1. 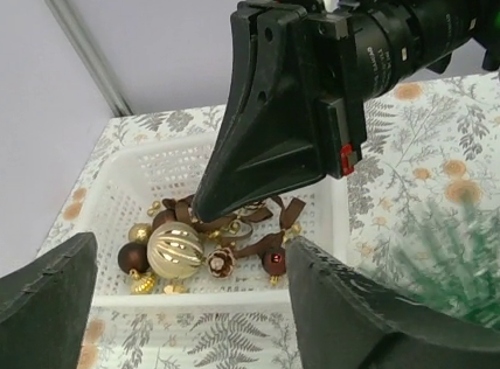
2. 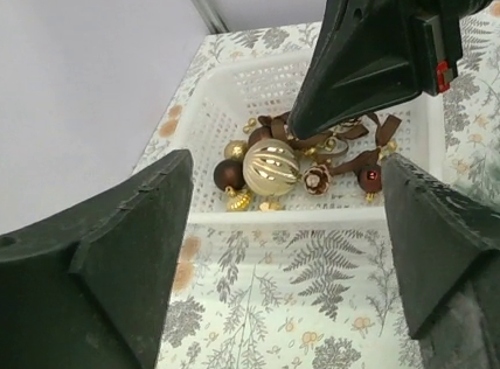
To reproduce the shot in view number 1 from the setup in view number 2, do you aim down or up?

up

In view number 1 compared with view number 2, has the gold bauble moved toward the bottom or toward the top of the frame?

toward the bottom

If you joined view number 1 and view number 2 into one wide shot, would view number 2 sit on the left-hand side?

yes

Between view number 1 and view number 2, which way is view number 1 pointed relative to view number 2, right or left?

right

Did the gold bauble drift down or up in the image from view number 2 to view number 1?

down

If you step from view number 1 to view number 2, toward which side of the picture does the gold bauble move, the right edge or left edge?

right edge

